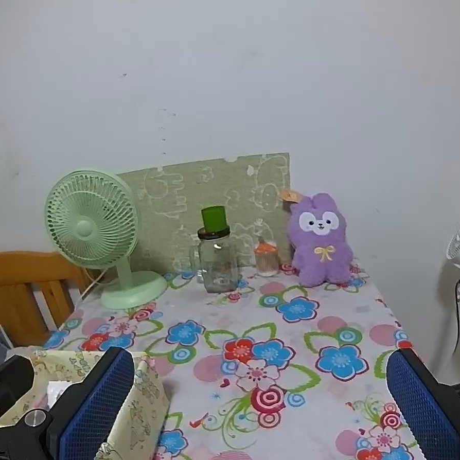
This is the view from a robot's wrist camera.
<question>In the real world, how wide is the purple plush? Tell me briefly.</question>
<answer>I'd estimate 0.119 m.</answer>
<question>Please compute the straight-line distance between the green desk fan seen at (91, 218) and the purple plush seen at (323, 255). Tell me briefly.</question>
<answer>~0.483 m</answer>
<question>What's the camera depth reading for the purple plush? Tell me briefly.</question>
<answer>The depth is 0.674 m.</answer>
